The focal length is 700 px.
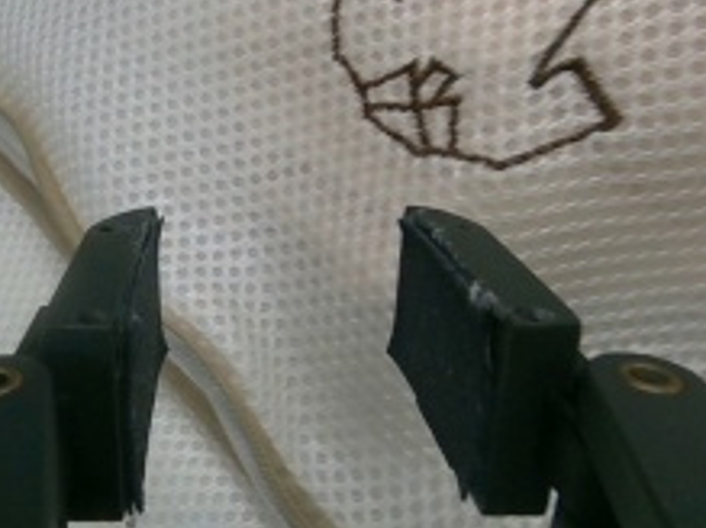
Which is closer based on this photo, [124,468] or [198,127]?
[124,468]

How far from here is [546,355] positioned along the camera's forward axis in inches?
3.05

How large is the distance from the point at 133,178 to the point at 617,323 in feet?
0.356

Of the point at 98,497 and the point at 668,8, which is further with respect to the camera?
the point at 668,8

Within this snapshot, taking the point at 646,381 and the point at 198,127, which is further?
the point at 198,127

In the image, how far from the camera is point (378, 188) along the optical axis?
0.152 metres

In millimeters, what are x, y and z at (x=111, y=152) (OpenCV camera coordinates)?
(-59, -27, 164)

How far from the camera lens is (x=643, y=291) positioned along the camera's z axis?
0.138m

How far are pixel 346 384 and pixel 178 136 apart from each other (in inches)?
2.74

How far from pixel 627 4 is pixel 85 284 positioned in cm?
11.8

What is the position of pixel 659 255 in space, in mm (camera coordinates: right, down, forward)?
(53, -2, 135)

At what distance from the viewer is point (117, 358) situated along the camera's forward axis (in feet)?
0.230

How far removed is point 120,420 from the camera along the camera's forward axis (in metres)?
0.072

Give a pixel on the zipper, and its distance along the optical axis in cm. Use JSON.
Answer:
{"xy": [43, 198], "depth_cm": 17.1}

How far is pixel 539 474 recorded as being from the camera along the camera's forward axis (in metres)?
0.082

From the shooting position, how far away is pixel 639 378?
76mm

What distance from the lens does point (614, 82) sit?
0.474 ft
